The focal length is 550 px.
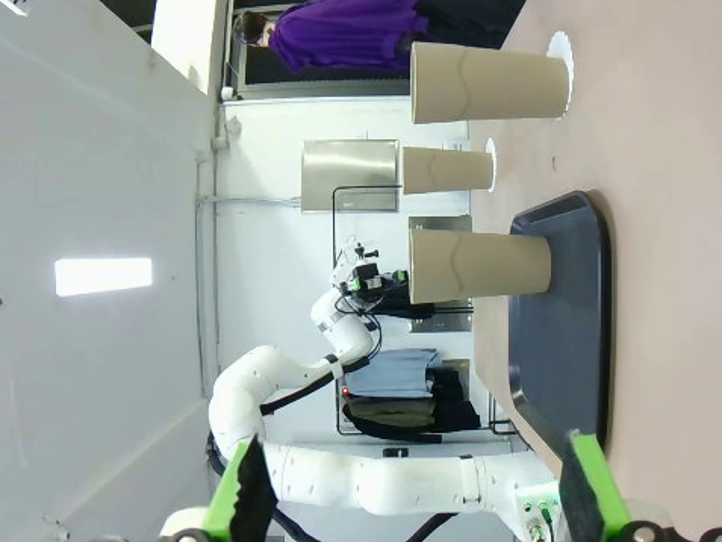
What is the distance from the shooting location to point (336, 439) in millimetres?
4263

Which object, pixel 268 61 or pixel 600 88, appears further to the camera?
pixel 268 61

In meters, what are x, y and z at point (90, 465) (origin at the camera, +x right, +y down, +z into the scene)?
(-1.429, 0.982, 2.501)

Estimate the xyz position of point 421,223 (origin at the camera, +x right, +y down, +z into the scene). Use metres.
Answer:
(0.469, -0.374, 4.264)

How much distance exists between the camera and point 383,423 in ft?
12.78

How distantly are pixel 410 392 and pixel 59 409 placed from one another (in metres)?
2.44

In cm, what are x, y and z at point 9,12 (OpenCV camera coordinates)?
(-150.3, -109.4, 180.9)

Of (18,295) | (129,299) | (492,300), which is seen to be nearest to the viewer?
(492,300)

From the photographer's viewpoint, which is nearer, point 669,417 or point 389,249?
point 669,417

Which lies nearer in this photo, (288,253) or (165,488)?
(165,488)

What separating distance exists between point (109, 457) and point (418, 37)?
2.65 meters

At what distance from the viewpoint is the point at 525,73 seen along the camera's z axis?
50.4cm

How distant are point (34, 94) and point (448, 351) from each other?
11.016 ft

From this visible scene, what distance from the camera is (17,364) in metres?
2.01

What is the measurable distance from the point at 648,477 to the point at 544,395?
0.875 ft

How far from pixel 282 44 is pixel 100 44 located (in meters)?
1.11

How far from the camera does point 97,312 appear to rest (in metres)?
2.73

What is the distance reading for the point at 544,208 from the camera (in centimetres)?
56.8

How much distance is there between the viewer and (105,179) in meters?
2.80

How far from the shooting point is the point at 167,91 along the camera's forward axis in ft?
11.51

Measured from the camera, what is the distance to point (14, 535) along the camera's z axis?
5.876 feet

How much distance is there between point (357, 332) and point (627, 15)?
1.00 meters

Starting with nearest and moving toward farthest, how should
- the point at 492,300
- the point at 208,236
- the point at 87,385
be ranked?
the point at 492,300, the point at 87,385, the point at 208,236
